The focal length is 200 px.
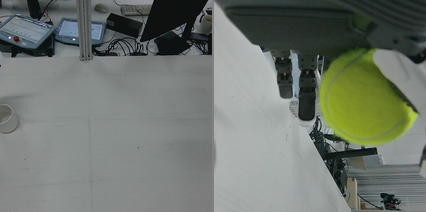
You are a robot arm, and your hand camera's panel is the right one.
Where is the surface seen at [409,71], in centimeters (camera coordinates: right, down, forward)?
(3.8, -1.5, 8.9)

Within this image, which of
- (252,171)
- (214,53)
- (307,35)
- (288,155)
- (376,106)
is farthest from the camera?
(288,155)

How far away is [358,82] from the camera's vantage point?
10.9 centimetres

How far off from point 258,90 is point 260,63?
8.1cm

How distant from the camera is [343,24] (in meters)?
0.083

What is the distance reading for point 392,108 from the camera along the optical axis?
0.114 m

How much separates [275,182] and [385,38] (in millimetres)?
562

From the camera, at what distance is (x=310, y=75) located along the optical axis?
18.8 cm

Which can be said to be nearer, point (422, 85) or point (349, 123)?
point (422, 85)

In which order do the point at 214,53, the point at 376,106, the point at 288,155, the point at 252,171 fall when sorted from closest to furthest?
the point at 376,106 → the point at 214,53 → the point at 252,171 → the point at 288,155

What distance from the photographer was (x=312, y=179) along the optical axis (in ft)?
2.793

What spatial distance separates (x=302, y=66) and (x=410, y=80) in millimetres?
100

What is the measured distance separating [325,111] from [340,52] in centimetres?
4.4

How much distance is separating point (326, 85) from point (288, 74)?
88 millimetres

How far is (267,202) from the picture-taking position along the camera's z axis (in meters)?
0.516

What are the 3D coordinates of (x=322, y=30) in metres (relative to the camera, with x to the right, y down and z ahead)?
(0.001, -0.032, 0.086)

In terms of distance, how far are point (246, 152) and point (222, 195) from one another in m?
0.102

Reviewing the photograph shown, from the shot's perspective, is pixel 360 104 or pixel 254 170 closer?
pixel 360 104

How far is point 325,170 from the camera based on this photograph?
1.072 meters

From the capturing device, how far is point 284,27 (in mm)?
86

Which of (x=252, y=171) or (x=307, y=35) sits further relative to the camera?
(x=252, y=171)

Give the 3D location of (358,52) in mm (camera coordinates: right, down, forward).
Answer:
(19, -26, 102)

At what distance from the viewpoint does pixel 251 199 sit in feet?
1.493
